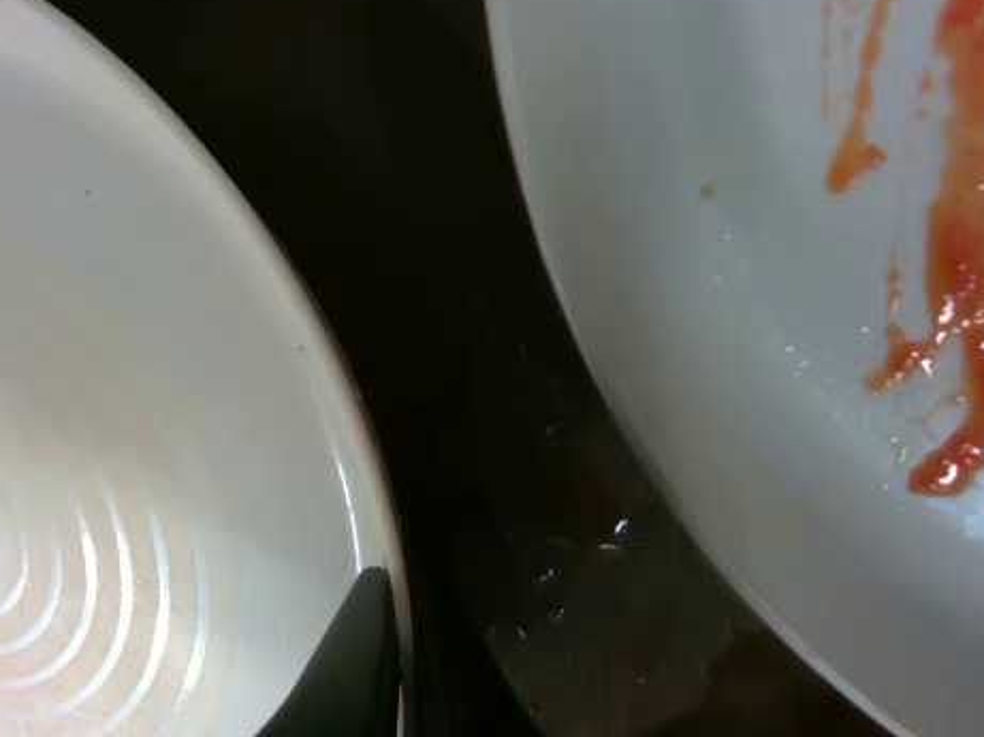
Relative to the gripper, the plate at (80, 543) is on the left.
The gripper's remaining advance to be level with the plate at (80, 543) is 2.1 cm.
